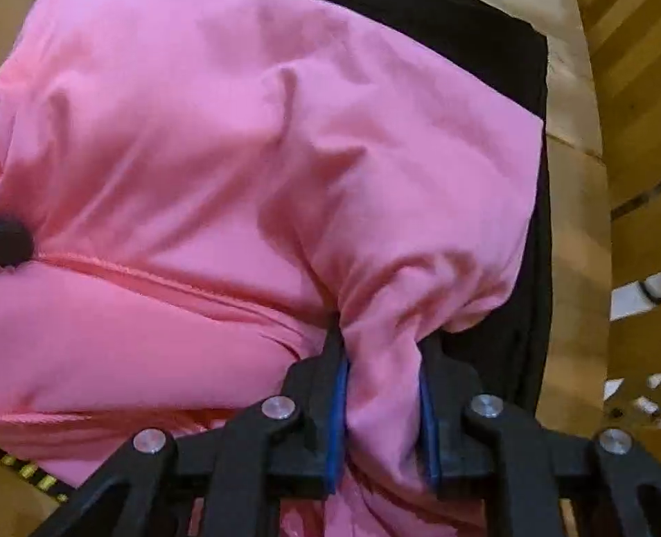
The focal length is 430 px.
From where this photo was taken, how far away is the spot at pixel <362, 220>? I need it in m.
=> 0.098 meters
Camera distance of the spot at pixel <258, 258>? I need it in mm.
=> 110 millimeters
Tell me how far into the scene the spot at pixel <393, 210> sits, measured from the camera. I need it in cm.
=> 9.7 centimeters
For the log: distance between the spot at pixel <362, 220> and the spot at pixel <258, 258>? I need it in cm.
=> 3.0 centimeters
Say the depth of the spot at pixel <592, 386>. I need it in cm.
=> 16.1 centimeters
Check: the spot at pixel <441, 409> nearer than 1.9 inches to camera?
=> no
